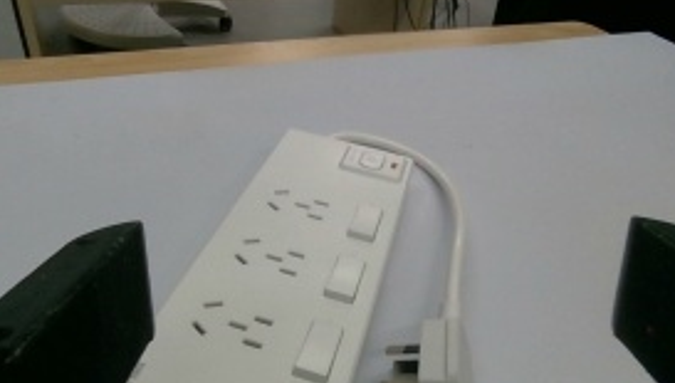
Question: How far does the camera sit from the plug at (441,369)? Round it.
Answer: Around 8 in

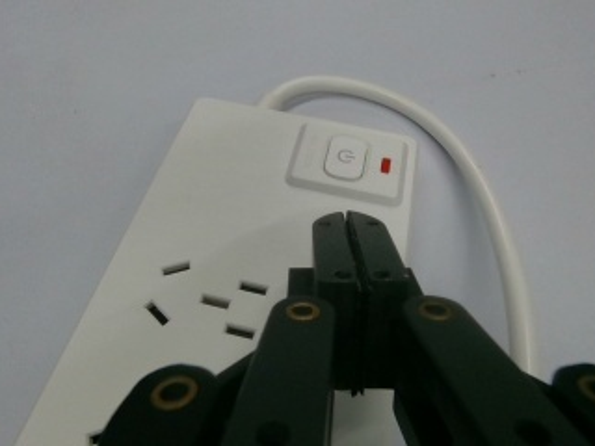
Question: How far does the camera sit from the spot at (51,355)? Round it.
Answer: Around 5 in

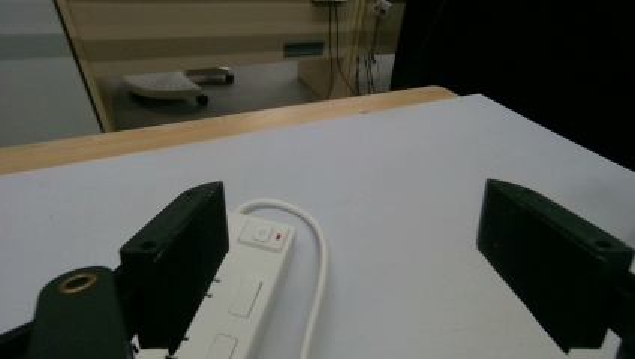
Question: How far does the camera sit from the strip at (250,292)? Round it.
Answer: Around 9 in

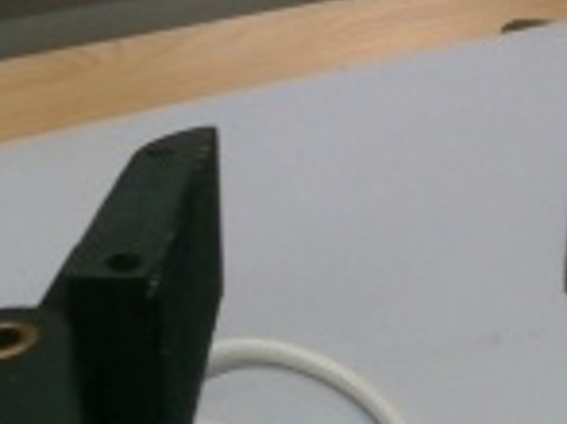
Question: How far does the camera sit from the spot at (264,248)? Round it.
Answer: Around 13 in

